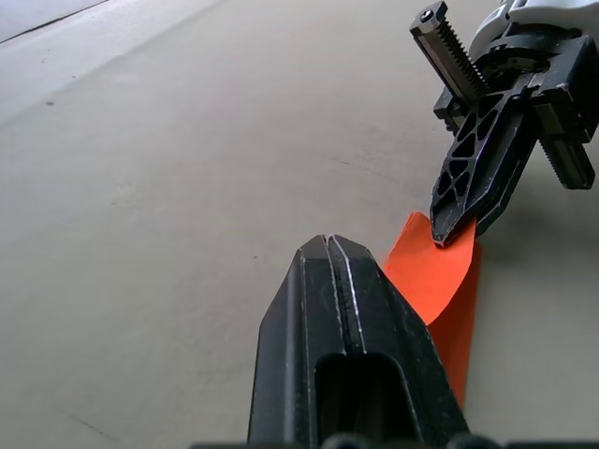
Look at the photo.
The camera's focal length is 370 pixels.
<question>how much further is the point at (66, 80) than the point at (568, 20) from the cam
Answer in a sentence.</question>
<answer>With the point at (568, 20) set to zero depth, the point at (66, 80) sits at 5.2 centimetres.</answer>
<question>I need to know: is the point at (401, 226) nearer the camera than the point at (23, 404) is? Reply YES or NO.</question>
<answer>NO</answer>
<question>Could you check which is nearer to the camera, the point at (559, 39) or the point at (207, 312)? Answer in a sentence.</question>
<answer>Between the point at (559, 39) and the point at (207, 312), the one closer to the camera is the point at (207, 312).</answer>
